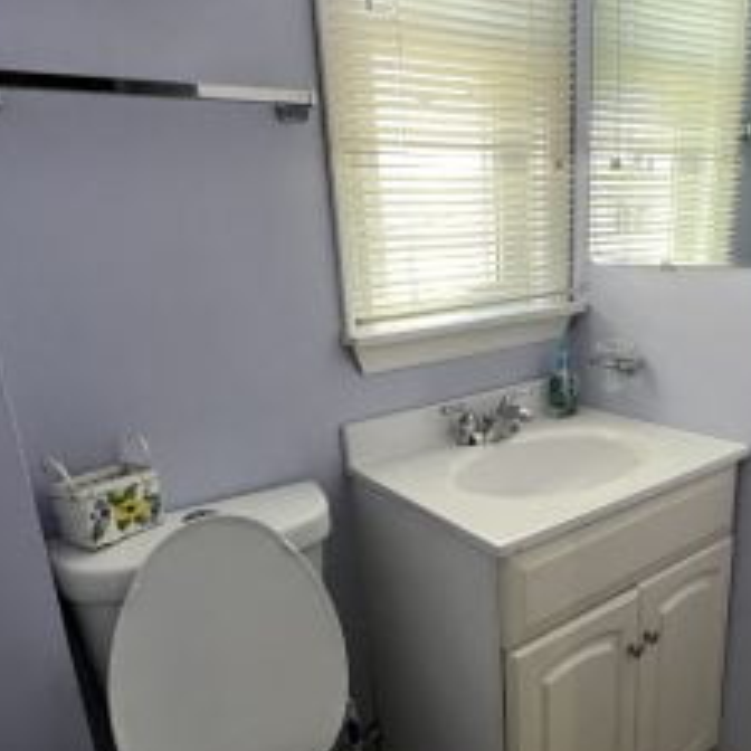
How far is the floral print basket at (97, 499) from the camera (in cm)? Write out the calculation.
Opposite edges: (51, 512), (159, 477)
True span ~ 18.6 cm
Span in pixels = sqrt((159 - 51)**2 + (512 - 477)**2) = 114 px
Focal length ~ 670 px
Distance = focal length * true span / span in pixels = 670 * 18.6 / 114 = 109.3 cm
